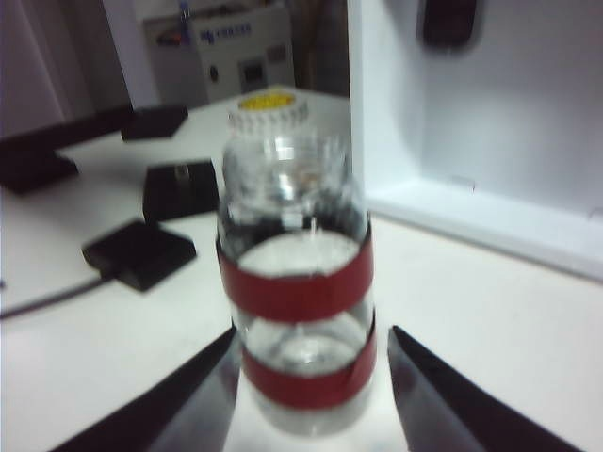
<question>Please report the distance between the lens and point [24, 434]. Measure in inches.</question>
<answer>8.3 inches</answer>
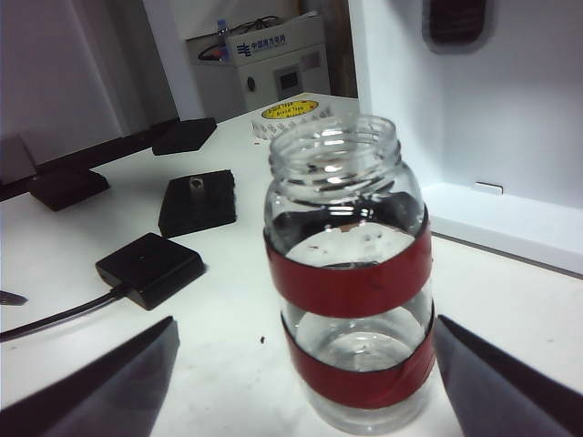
<question>Please report the distance between the lens and point [514, 232]. Measure in inches.</question>
<answer>9.8 inches</answer>
